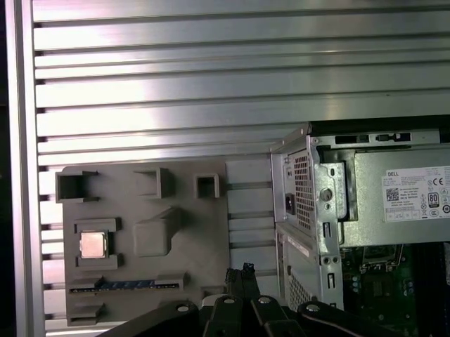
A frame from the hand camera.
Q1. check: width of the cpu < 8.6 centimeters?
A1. Yes.

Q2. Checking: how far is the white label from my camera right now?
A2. Around 22.4 centimeters.

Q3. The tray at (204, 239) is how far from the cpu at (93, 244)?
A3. Around 14.2 centimeters.

